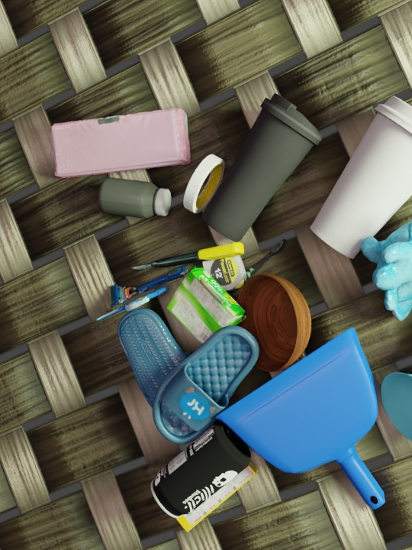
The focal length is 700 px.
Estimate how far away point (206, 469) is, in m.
1.029
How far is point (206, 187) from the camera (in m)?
1.083
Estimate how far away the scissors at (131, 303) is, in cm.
111.6
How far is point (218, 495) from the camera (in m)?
1.110
